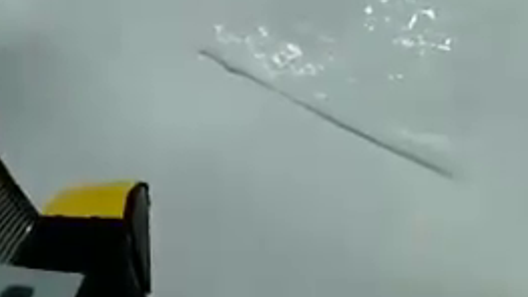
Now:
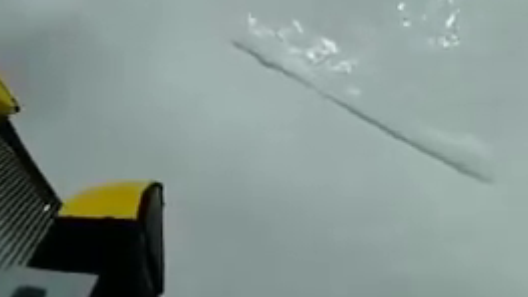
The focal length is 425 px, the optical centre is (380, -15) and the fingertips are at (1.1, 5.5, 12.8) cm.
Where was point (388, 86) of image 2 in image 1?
[357, 89]
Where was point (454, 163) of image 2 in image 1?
[426, 163]
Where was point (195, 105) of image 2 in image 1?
[163, 111]
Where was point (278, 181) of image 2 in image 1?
[248, 184]
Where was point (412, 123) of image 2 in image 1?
[381, 125]
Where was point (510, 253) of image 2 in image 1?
[489, 254]
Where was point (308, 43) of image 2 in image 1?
[273, 48]
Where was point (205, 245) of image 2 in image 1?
[181, 248]
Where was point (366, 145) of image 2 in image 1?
[337, 148]
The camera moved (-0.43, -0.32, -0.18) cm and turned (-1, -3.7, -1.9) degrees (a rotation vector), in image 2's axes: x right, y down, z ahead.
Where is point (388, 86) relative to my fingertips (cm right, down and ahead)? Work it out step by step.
Same point in image 1: (357, 89)
Lens distortion: small
With the camera's turn undone = (357, 89) rotated by (1, 3.7, 1.9) degrees = (381, 81)
Shift in x = 381 - 388 = -7 px, too small to triangulate
Depth ≈ 22.4 cm
Right of the camera ≈ 0.5 cm
Down from the camera ≈ 5.5 cm
Offset = (right, down, depth) - fingertips = (0.5, 5.5, 22.4) - (1.1, 5.5, 12.8) = (-0.6, 0.0, 9.6) cm
Is that point where the fingertips would close? no
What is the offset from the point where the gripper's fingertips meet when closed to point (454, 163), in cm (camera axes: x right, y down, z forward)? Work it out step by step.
Same point in image 1: (426, 163)
Lens distortion: too large to triangulate
Depth ≈ 18.4 cm
Right of the camera ≈ 3.5 cm
Down from the camera ≈ 8.3 cm
Offset = (right, down, depth) - fingertips = (3.5, 8.3, 18.4) - (1.1, 5.5, 12.8) = (2.4, 2.8, 5.6) cm
Is that point where the fingertips would close? no
